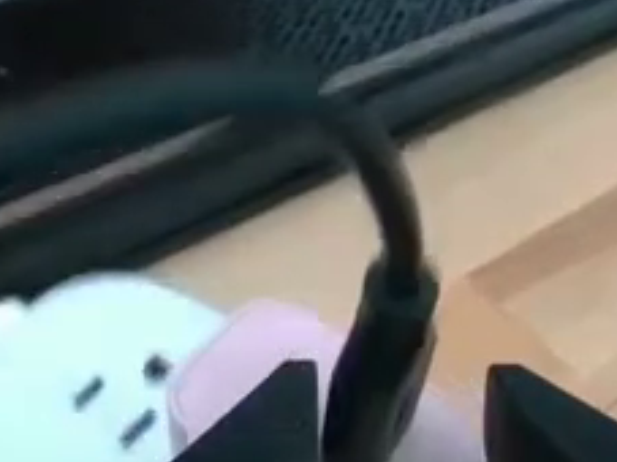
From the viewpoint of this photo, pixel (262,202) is 10 inches away.
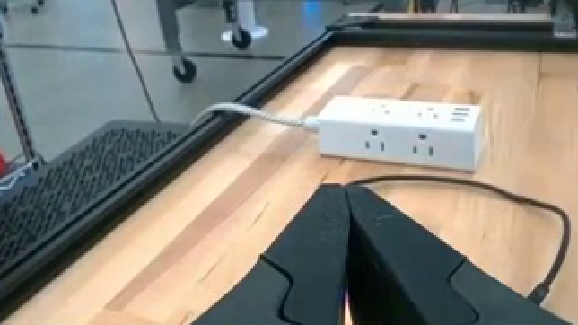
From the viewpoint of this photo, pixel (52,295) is 15 inches away.
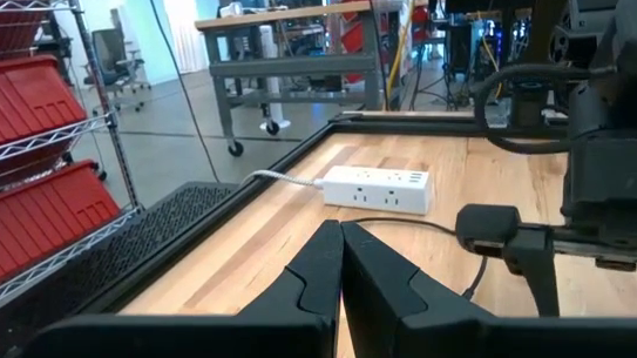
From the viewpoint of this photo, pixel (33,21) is 42 inches away.
